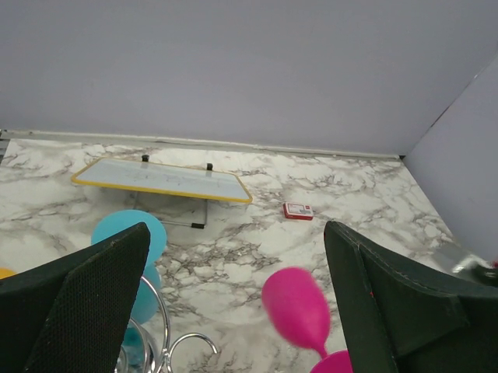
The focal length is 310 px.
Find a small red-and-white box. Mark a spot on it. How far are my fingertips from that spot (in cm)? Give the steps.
Where the fingertips would meet: pixel (237, 228), depth ≈ 14.9 cm
Small red-and-white box: pixel (292, 210), depth ≈ 72.9 cm
Ahead = object depth − fingertip depth = 72.9 − 14.9 = 58.0 cm
Right of the fingertips ≈ 10.5 cm
Down from the fingertips ≈ 2.8 cm
Total distance = √(ahead² + right² + down²) = √(58.0² + 10.5² + 2.8²) = 59.0 cm
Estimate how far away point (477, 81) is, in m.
0.848
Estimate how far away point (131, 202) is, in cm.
63.2
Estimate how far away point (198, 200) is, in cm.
68.3
